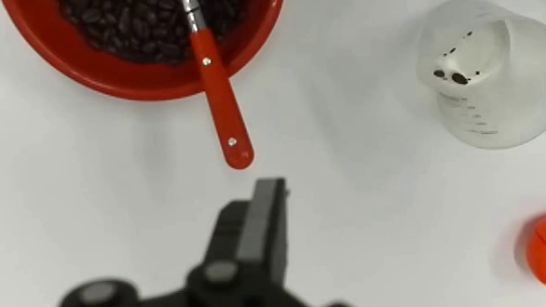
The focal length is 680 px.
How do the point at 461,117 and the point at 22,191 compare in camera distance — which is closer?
the point at 461,117

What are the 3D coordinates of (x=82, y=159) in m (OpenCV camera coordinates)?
(-0.136, 0.004, 0.511)

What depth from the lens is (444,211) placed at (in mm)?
528

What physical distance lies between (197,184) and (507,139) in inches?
9.03

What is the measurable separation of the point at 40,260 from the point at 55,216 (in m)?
0.04

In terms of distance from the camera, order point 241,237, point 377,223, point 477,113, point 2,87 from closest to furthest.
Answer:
point 241,237 → point 477,113 → point 2,87 → point 377,223

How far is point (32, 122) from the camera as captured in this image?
50.0 cm

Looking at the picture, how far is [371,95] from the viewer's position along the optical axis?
19.27 inches

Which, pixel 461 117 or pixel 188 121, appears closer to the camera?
pixel 461 117

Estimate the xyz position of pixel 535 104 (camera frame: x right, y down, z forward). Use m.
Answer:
(0.162, -0.030, 0.408)

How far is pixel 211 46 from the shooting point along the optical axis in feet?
1.36

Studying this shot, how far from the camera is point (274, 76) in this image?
1.588 ft

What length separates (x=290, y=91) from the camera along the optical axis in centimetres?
48.9

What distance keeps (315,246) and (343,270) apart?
0.105ft

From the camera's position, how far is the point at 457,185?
518 millimetres

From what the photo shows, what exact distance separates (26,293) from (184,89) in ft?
0.78

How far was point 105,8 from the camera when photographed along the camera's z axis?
440mm

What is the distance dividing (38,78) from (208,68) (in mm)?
143

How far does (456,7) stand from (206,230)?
24.9 centimetres

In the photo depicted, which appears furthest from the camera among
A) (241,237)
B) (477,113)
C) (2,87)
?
(2,87)

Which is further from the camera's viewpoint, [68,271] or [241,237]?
[68,271]

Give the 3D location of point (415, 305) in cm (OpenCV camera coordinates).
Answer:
(11.8, 12.7, 56.4)

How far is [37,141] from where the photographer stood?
1.659ft
